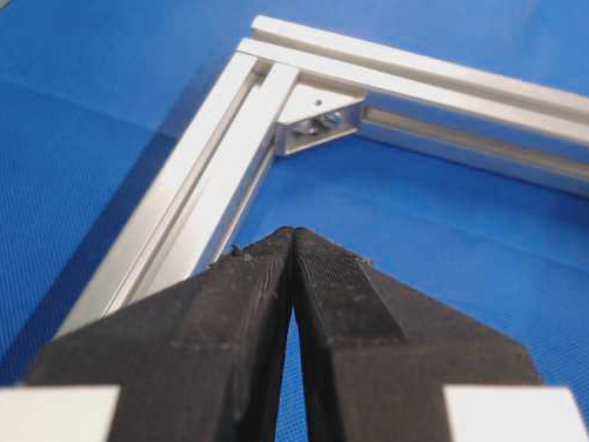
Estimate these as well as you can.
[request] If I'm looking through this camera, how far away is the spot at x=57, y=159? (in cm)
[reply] 25.7 cm.
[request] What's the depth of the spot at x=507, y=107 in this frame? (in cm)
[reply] 25.3 cm.
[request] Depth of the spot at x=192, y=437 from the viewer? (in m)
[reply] 0.066 m.
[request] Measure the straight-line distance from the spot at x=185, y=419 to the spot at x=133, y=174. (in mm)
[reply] 195 mm.
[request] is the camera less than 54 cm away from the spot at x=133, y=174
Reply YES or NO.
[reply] YES.
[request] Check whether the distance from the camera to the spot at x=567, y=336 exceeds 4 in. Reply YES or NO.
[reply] YES.
